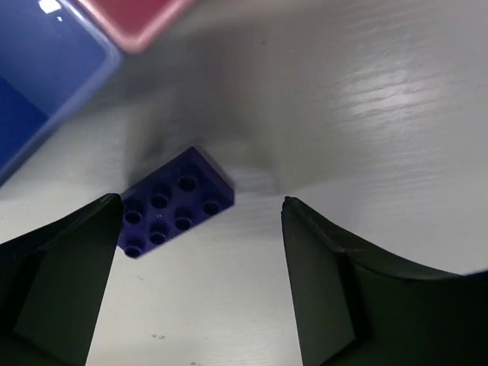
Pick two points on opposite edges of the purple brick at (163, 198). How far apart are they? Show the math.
Physical span ≈ 3.1 cm
Endpoints: (148, 176), (185, 231)
Apparent span = √((185 - 148)² + (231 - 176)²) = 66 px
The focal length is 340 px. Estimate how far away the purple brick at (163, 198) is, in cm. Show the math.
Depth = focal length · physical span / apparent span = 340 · 3.1 / 66 = 16.0 cm
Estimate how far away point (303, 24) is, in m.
0.118
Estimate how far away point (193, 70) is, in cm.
12.9
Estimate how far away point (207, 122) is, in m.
0.140
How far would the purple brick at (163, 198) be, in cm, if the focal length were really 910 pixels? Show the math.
Depth = focal length · physical span / apparent span = 910 · 3.1 / 66 = 42.7 cm
